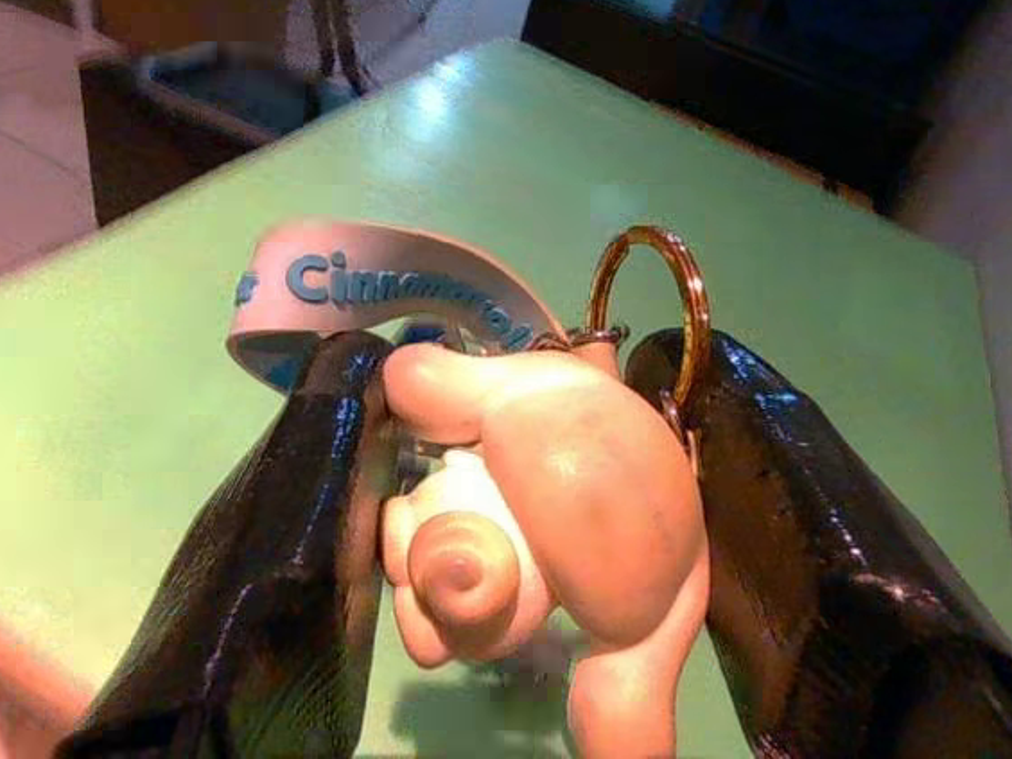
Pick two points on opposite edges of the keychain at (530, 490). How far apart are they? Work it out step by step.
True size ≈ 3.1 cm
Opposite edges: (413, 490), (697, 492)
Size in pixels = sqrt((697 - 413)^2 + (492 - 490)^2) = 284 px
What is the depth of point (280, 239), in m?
0.104
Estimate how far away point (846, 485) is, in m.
0.064
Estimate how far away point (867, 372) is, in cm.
43.7
